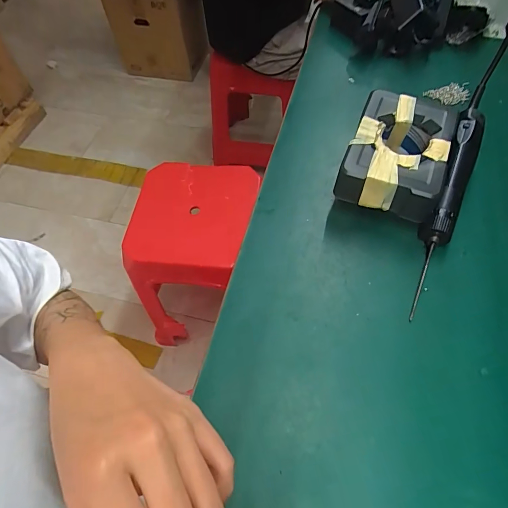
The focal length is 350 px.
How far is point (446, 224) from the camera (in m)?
0.409
